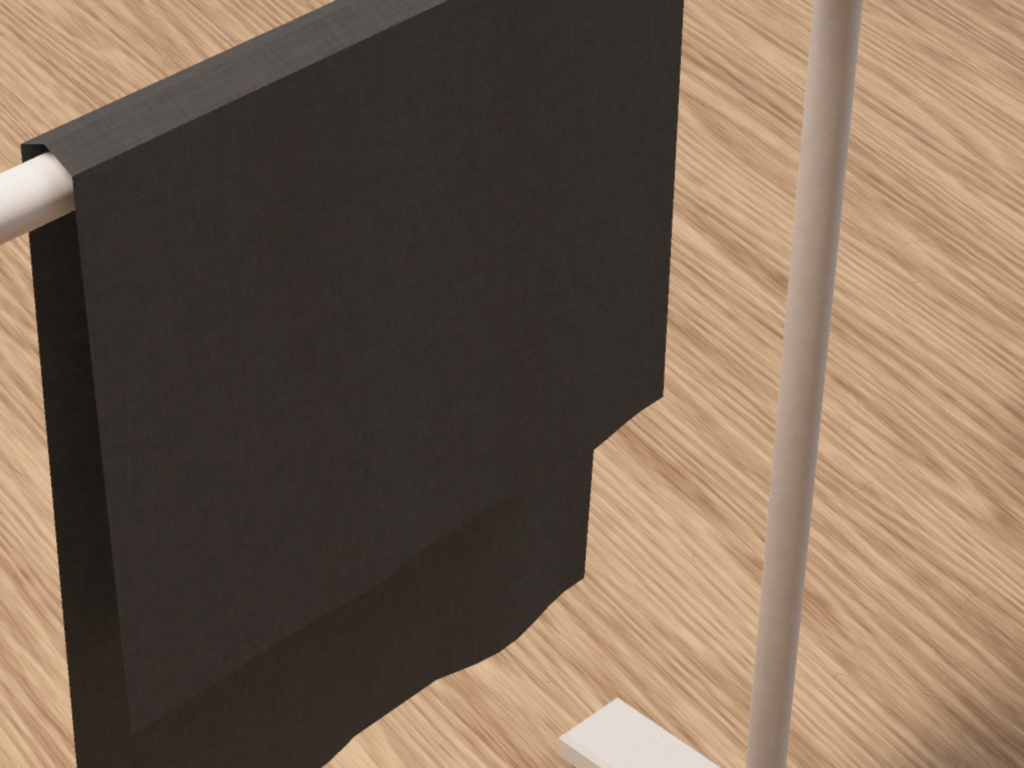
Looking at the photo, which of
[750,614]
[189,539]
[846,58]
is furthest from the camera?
[750,614]

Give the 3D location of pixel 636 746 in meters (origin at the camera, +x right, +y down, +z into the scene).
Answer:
(0.043, 0.126, 1.030)

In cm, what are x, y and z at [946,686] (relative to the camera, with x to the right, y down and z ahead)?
(15.7, 11.0, 107.5)

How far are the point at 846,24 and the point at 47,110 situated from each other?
0.654 m

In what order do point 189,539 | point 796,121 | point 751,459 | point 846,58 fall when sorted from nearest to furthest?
point 189,539
point 846,58
point 751,459
point 796,121

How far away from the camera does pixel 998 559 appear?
3.717 ft

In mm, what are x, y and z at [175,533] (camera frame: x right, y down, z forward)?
(-78, 35, 685)

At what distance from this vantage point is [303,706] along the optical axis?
0.792 meters

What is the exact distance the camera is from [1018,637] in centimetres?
109.7

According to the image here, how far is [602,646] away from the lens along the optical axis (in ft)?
3.573

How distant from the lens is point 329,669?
31.25 inches

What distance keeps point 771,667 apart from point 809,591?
0.174 m

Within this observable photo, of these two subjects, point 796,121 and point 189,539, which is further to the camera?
point 796,121

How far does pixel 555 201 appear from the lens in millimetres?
736

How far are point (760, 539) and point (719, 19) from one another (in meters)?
0.401

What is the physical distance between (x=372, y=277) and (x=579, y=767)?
376 mm

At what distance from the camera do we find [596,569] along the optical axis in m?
1.124

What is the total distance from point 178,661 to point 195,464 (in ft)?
0.177

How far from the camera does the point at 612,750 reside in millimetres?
1028

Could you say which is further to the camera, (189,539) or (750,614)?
(750,614)

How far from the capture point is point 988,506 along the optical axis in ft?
3.801

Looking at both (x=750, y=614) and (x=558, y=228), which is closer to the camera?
(x=558, y=228)

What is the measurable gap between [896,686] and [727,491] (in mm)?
124
